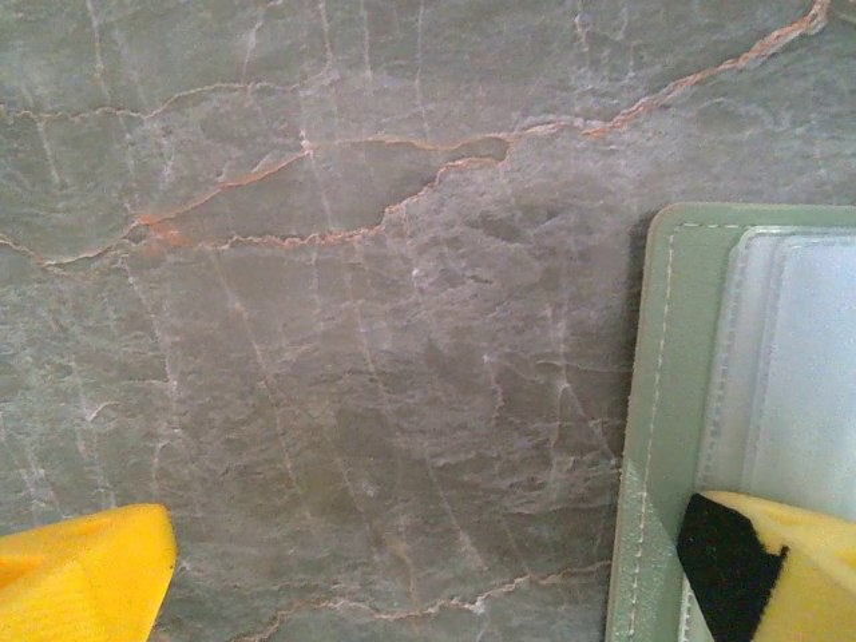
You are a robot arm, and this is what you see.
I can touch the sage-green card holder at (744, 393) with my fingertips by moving 5 cm to the right, 2 cm up and 1 cm forward.
